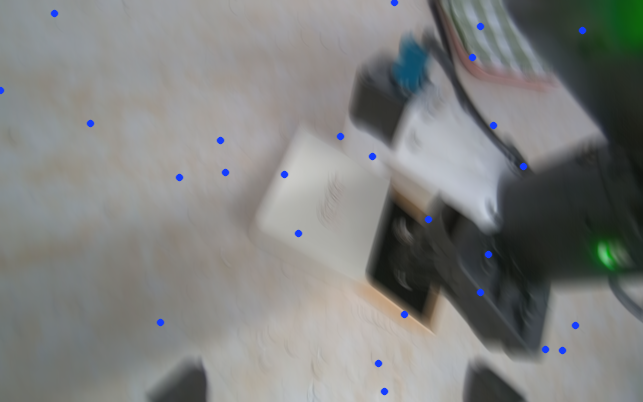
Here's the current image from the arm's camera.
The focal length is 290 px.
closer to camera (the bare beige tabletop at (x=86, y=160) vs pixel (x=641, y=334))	The bare beige tabletop at (x=86, y=160).
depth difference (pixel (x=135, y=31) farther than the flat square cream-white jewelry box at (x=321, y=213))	0.044 m.
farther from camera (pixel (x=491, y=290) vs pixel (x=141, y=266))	Pixel (x=141, y=266).
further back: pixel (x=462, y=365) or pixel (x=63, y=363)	Pixel (x=462, y=365).
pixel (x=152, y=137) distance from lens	0.231 m.
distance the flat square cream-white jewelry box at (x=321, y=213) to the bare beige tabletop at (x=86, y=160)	0.172 m.
